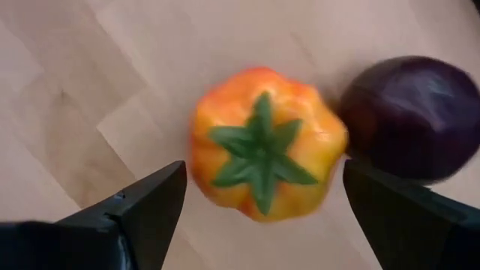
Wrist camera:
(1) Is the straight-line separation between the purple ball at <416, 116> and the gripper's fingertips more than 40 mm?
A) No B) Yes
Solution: B) Yes
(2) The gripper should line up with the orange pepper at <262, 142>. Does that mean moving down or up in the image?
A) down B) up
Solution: B) up
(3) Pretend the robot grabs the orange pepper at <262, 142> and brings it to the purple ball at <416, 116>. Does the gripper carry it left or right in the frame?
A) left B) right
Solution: B) right
